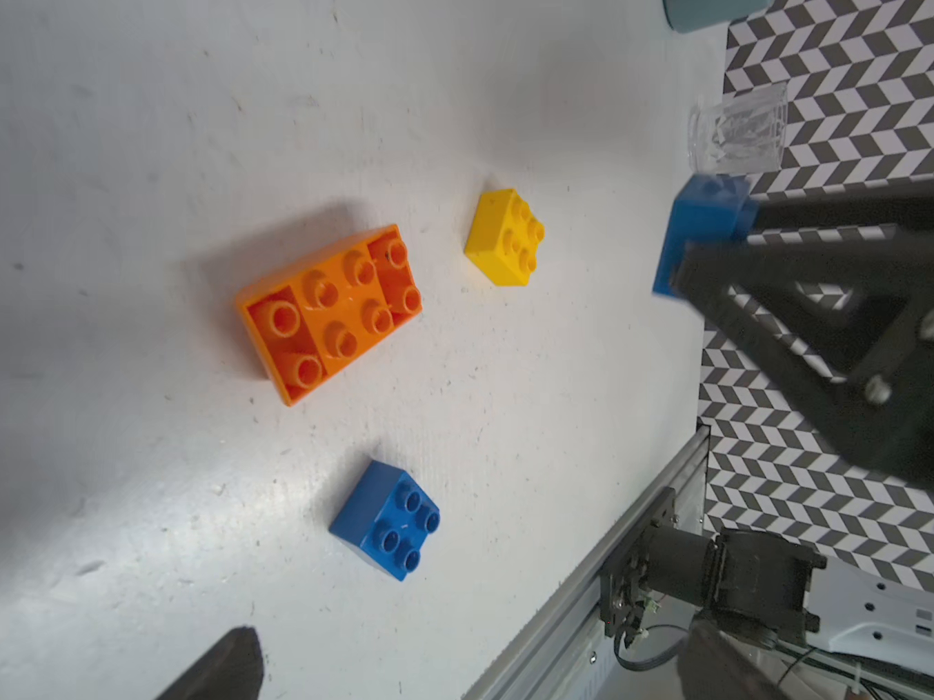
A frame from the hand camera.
From the camera's viewpoint, the farther of the small yellow square and the blue connector at 712,215 is the small yellow square.
The estimated width of the small yellow square is 3.7 cm.
Comparing how far the small blue brick at 386,520 and the orange oblong brick at 317,313 are from the camera, the farther is the small blue brick.
For the small blue brick at 386,520, the width is 3.7 cm.
